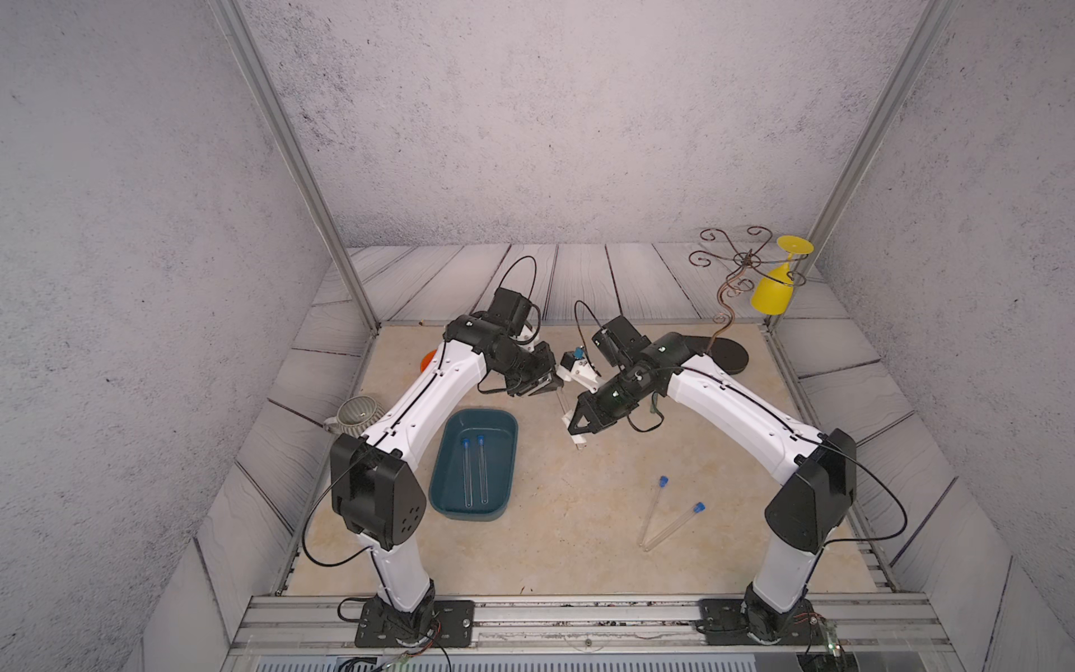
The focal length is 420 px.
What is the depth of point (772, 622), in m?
0.646
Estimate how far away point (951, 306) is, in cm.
71.7
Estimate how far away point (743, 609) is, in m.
0.745
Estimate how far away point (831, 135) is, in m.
0.880
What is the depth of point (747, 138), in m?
0.886
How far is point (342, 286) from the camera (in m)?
1.131
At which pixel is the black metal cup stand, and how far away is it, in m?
(745, 266), 0.923 m
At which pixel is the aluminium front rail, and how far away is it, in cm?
(870, 631), 73.8 cm
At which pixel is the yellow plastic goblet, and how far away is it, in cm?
(771, 294), 99.2 cm
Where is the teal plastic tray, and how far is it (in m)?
(474, 467), 0.937 m
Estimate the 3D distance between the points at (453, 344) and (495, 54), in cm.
57.4
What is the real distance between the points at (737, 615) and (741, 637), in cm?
3.2
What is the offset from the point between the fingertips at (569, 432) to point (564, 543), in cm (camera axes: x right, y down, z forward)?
-0.7, 23.3, 7.1
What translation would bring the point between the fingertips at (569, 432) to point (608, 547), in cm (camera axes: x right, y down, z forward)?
8.1, 24.0, 6.6
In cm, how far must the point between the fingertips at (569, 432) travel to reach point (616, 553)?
27.2
